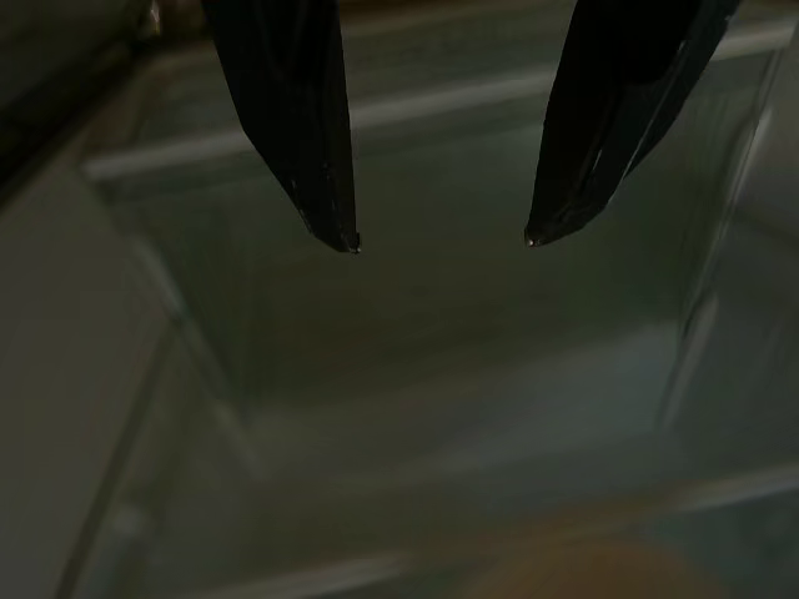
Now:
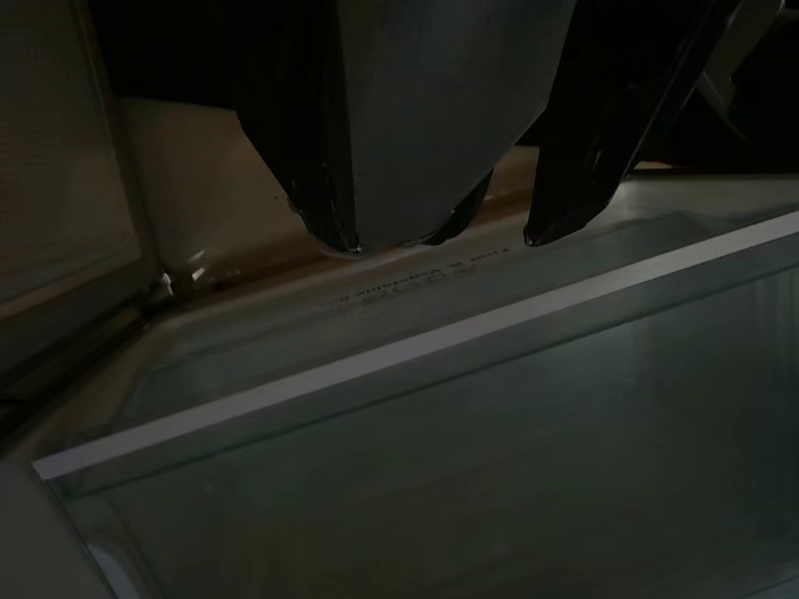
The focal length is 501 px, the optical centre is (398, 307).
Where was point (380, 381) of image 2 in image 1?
[365, 136]
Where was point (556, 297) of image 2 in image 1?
[521, 84]
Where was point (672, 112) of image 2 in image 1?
on the gripper
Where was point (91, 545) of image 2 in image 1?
[128, 240]
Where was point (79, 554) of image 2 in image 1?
[121, 244]
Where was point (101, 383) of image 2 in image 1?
[115, 111]
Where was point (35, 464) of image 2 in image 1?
[82, 167]
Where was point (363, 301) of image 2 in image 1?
[354, 67]
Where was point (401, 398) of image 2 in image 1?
[380, 155]
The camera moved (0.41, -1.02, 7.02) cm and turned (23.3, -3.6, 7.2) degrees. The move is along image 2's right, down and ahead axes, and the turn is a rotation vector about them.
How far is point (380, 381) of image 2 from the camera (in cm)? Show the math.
Same point in image 1: (365, 136)
Lens distortion: small
Corrected for the turn = (365, 136) rotated by (-23.3, 3.6, -7.2) degrees = (390, 349)
Shift in y = 349 - 381 = -32 px
Pixels from centre = 349 - 307 = 42 px
Depth = (focal length * move down - pixels from centre * move ahead) / shift = (501 * (-1.02) - 42 * 7.02) / (-32) = (-511.02 - 294.84) / (-32) = -805.86 / (-32) = 25.2 cm
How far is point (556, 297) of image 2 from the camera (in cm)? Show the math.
Same point in image 1: (521, 84)
Lens distortion: small
Corrected for the turn = (521, 84) rotated by (-23.3, 3.6, -7.2) degrees = (528, 285)
Shift in x = 528 - 556 = -28 px
Pixels from centre = 528 - 398 = 130 px
Depth = (focal length * move right - pixels from centre * move ahead) / shift = (501 * 0.41 - 130 * 7.02) / (-28) = (205.41 - 912.6) / (-28) = -707.19 / (-28) = 25.3 cm
